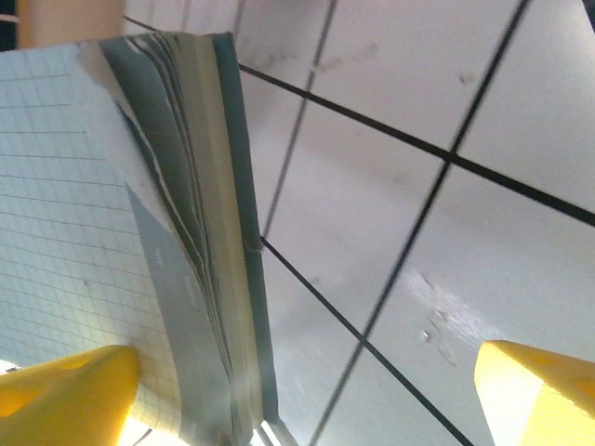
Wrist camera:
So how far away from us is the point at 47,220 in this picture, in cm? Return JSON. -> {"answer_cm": 8.1}
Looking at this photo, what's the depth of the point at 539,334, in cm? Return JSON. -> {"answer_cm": 12.6}
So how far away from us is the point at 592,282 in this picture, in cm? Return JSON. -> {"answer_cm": 11.4}
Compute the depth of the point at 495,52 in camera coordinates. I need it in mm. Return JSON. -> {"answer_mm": 134}
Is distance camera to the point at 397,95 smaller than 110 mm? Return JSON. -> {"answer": false}
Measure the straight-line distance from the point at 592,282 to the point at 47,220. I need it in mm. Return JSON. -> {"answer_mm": 153}
